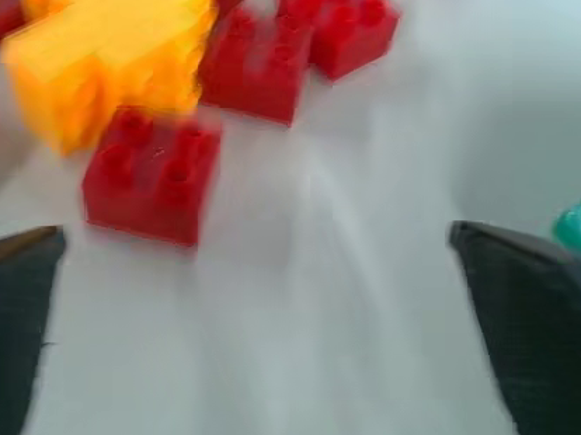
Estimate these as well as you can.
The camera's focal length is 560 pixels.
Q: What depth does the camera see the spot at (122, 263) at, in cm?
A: ~15.4 cm
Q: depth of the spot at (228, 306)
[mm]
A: ~151 mm
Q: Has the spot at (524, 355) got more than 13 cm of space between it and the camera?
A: No
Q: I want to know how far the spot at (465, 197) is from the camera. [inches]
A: ~7.2 in
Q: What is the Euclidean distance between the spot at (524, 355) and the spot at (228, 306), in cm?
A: ~8.4 cm
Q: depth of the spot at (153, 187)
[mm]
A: ~144 mm
